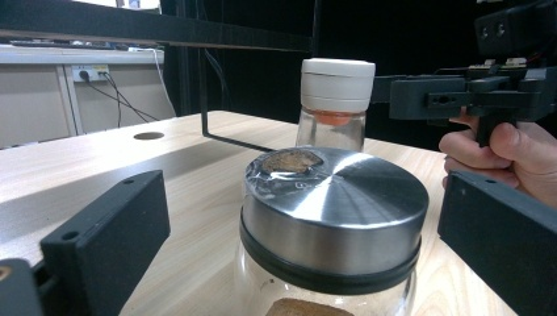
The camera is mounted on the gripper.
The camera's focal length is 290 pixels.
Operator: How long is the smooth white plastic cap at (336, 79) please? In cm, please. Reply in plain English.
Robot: The physical length of the smooth white plastic cap at (336, 79) comes to roughly 5.5 cm.
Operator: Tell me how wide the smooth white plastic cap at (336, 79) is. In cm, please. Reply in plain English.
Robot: For the smooth white plastic cap at (336, 79), the width is 3.7 cm.
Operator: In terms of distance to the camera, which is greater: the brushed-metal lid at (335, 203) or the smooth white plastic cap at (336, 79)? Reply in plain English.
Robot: Between the brushed-metal lid at (335, 203) and the smooth white plastic cap at (336, 79), the object deeper in the scene is the smooth white plastic cap.
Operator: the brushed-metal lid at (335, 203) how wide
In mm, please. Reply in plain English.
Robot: The estimated width of the brushed-metal lid at (335, 203) is 53 mm.
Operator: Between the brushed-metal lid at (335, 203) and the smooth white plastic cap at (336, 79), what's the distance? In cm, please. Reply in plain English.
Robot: The Euclidean distance from the brushed-metal lid at (335, 203) to the smooth white plastic cap at (336, 79) measures 14.8 cm.
